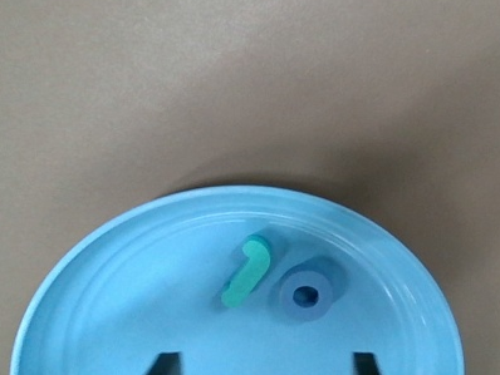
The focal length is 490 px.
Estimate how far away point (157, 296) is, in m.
0.215
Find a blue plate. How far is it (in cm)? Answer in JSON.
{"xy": [135, 292], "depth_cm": 21.4}
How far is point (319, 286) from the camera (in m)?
0.211
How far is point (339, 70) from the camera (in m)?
0.203
